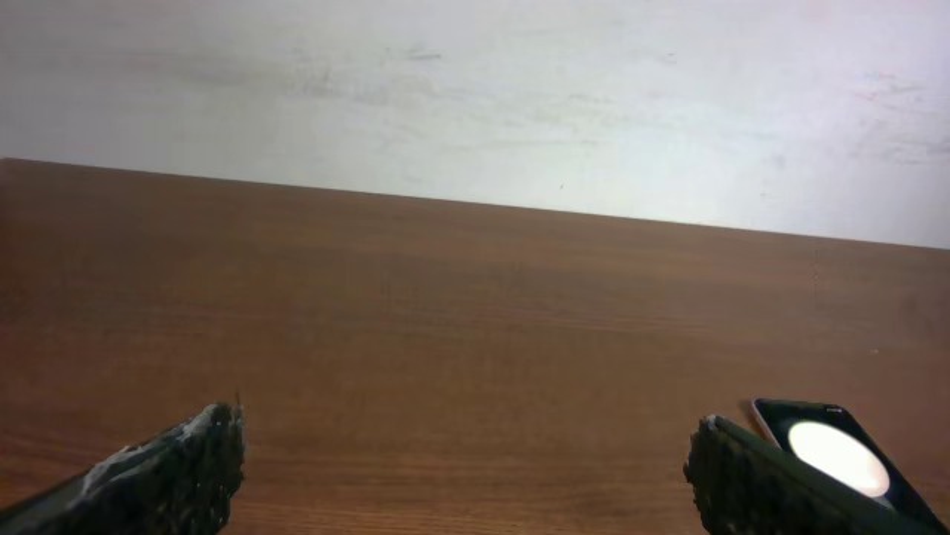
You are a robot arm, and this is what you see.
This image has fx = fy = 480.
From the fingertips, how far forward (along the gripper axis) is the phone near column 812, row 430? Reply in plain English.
Approx. 181 mm.

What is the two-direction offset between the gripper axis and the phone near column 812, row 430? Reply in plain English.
Go 238 mm to the right and 178 mm down.

